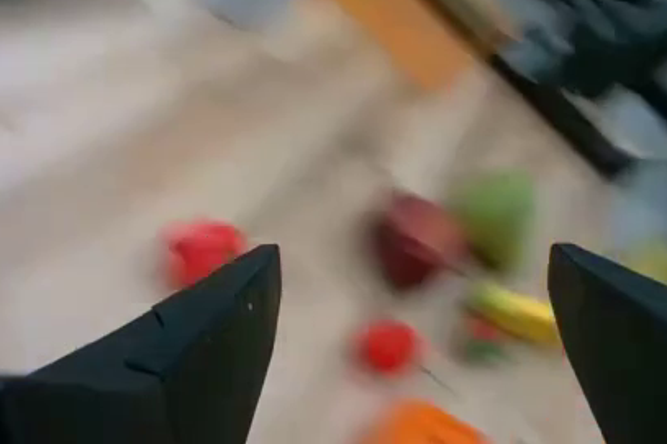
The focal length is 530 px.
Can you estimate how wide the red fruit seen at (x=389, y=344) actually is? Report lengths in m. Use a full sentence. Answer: The red fruit seen at (x=389, y=344) is roughly 0.041 m across.
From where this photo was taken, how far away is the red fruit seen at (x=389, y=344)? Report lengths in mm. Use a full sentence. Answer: From the lens, the red fruit seen at (x=389, y=344) is about 347 mm away.
